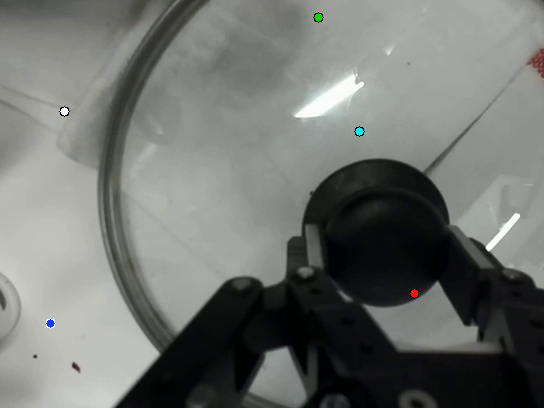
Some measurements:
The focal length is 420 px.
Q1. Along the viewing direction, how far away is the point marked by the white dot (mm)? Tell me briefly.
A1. 205 mm.

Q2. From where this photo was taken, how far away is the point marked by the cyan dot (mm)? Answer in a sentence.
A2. The depth is 194 mm.

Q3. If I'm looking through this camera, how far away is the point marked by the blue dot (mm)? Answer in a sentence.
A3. Its depth is about 237 mm.

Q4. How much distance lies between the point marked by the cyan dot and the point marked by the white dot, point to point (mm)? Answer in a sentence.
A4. My estimate is 140 mm.

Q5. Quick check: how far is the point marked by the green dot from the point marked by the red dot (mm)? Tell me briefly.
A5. approx 126 mm

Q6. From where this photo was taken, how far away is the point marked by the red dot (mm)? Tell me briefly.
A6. Approximately 152 mm.

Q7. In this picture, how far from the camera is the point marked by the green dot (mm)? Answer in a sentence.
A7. It's about 184 mm away.

